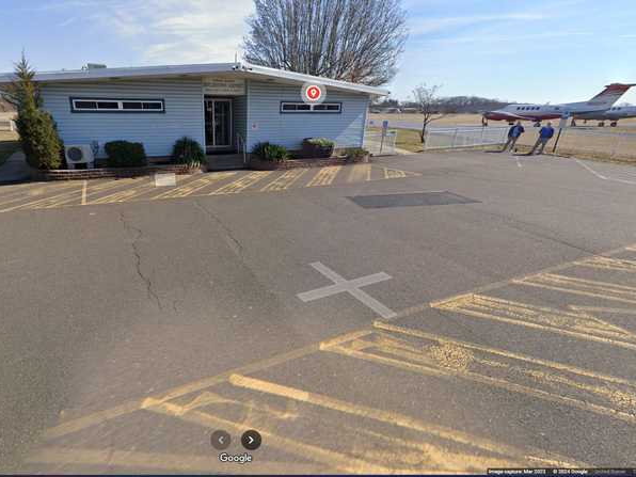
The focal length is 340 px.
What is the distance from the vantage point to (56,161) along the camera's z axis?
9.44 metres

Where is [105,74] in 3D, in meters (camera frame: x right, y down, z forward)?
(-5.91, -4.56, 9.41)

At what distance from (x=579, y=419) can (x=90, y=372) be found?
12.0ft

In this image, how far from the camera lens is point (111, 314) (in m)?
3.45

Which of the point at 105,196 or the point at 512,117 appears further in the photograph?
the point at 512,117

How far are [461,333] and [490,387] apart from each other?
28.0 inches

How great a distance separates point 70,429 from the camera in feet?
7.21

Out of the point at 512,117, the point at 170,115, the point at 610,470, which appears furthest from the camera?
the point at 512,117

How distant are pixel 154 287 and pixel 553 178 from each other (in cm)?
1347

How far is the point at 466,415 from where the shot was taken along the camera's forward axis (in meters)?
2.44

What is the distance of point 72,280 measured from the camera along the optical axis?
4.12 m

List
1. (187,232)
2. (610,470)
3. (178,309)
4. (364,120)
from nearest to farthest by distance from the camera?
(610,470) < (178,309) < (187,232) < (364,120)

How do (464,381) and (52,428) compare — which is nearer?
(52,428)

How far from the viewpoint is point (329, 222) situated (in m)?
6.74

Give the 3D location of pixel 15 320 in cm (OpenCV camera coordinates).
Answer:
(-295, 80, 329)

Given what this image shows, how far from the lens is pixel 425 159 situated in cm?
1619

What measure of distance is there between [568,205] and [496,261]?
5138 millimetres

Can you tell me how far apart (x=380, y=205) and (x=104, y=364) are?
654cm

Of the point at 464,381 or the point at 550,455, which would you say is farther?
the point at 464,381

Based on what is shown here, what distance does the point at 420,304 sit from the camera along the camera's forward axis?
389cm

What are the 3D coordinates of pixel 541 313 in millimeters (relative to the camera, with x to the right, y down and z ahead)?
(2453, 820, 3815)

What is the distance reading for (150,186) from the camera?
9.26 meters

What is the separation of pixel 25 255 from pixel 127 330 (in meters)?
2.88
